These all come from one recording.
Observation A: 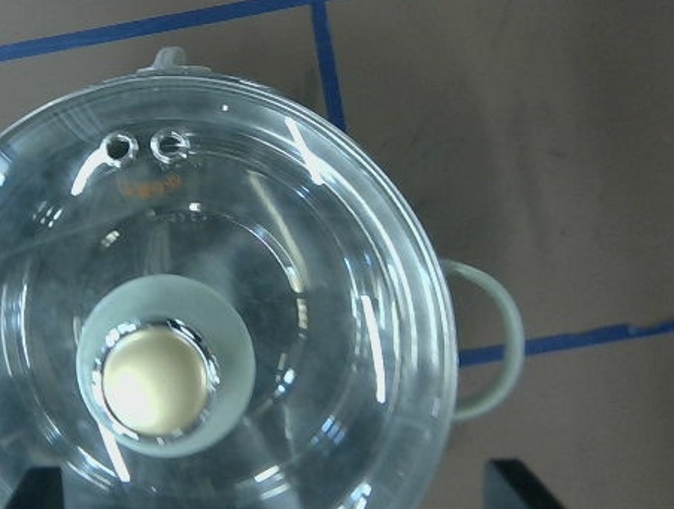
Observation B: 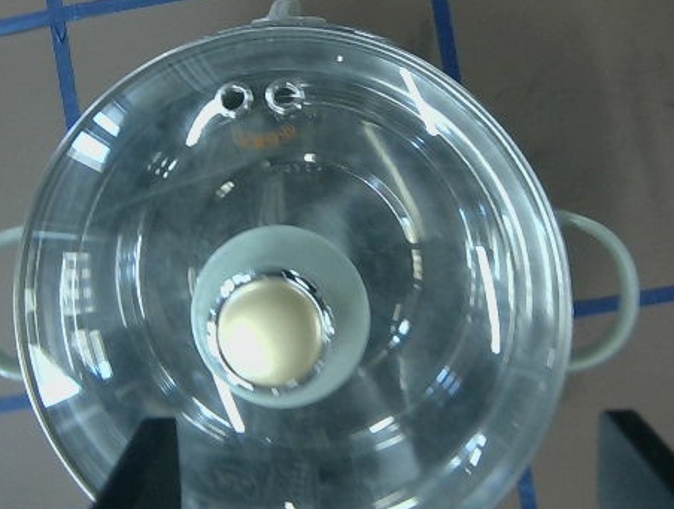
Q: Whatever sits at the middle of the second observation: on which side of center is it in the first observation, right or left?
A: left
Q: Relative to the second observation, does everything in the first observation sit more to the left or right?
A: left
